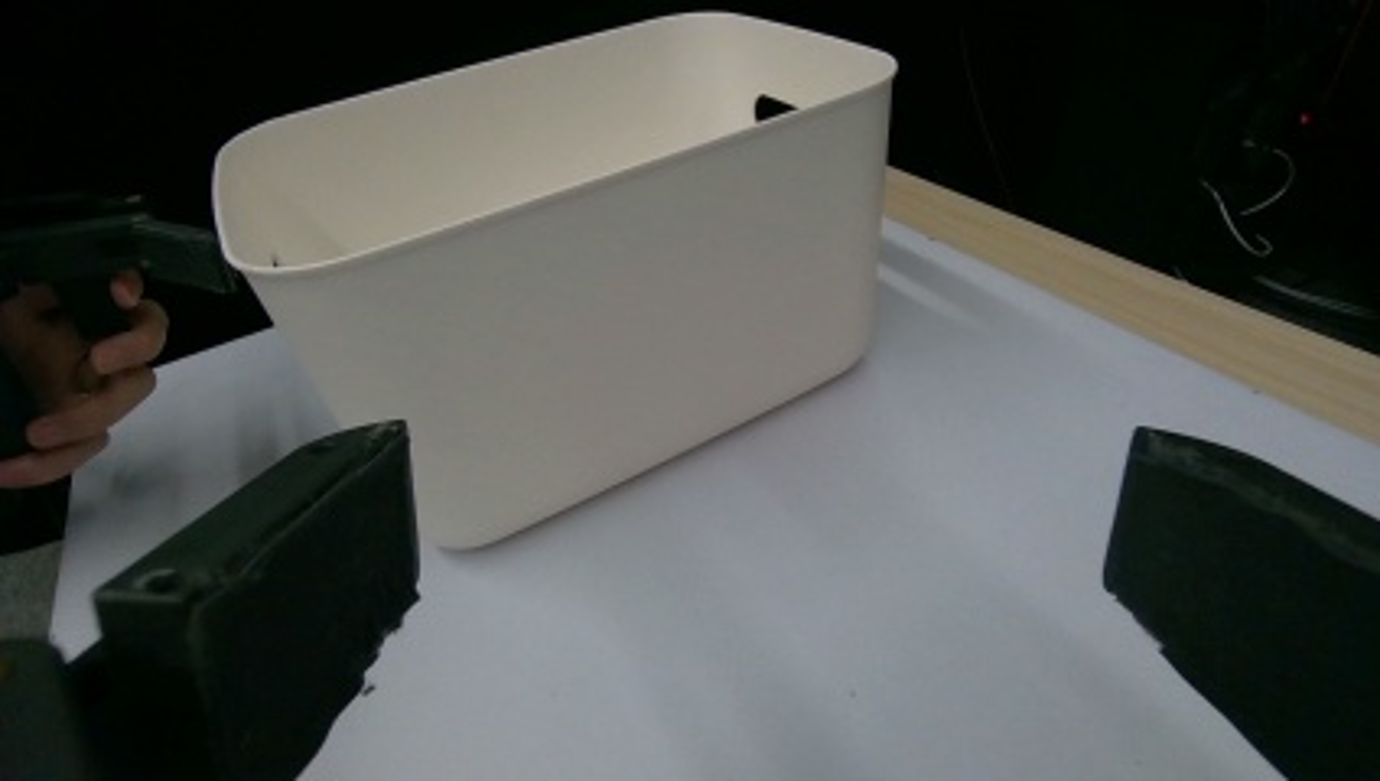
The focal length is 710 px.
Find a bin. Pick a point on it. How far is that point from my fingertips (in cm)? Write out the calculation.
Where the fingertips would meet: at (744, 444), depth ~ 11.2 cm
Bin: at (554, 235), depth ~ 22.9 cm
Ahead = object depth - fingertip depth = 22.9 - 11.2 = 11.7 cm
Right of the fingertips ~ -5.2 cm
Down from the fingertips ~ -5.9 cm
Distance = sqrt(ahead**2 + right**2 + down**2) = sqrt(11.7**2 + (-5.2)**2 + (-5.9)**2) = 14.1 cm
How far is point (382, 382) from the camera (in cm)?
23.2
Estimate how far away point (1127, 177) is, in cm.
118.0
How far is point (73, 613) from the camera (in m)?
0.307
